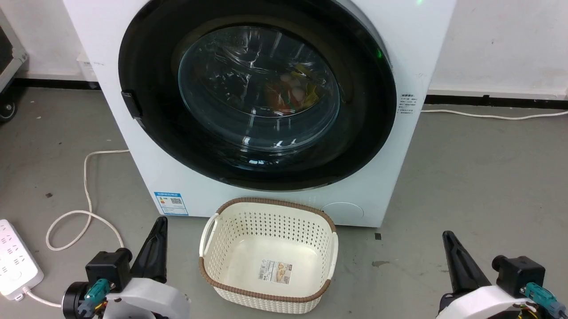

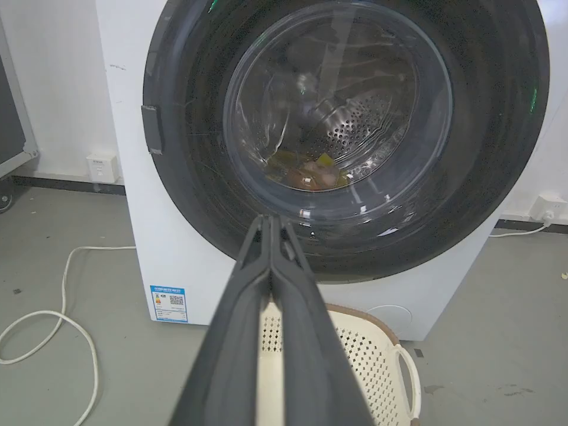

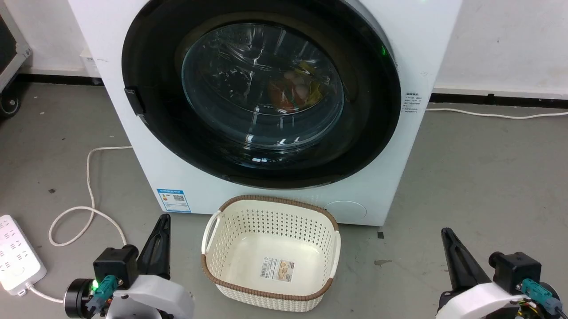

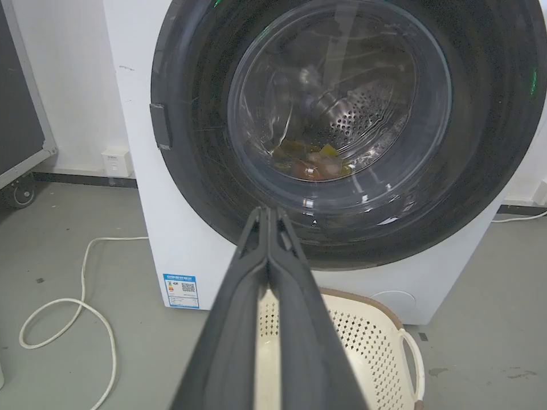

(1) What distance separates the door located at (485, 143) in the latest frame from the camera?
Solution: Close to 358 mm.
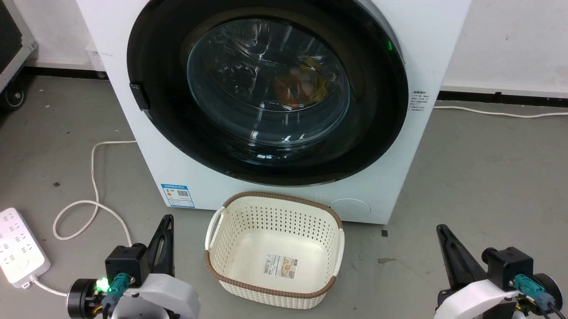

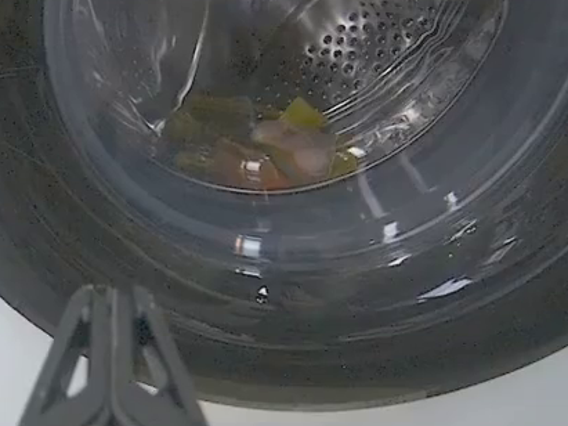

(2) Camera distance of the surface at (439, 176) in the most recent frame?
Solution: Somewhere near 485 mm.
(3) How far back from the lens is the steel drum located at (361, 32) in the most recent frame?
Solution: The steel drum located at (361, 32) in the most recent frame sits about 446 mm away.
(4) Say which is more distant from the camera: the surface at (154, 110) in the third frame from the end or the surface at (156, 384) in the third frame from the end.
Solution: It would be the surface at (156, 384) in the third frame from the end.
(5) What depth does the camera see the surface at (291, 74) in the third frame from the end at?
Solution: Close to 392 mm.
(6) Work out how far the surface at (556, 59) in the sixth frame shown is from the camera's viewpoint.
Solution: Looks like 441 mm.
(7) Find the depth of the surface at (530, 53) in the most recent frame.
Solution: It's 450 mm away.
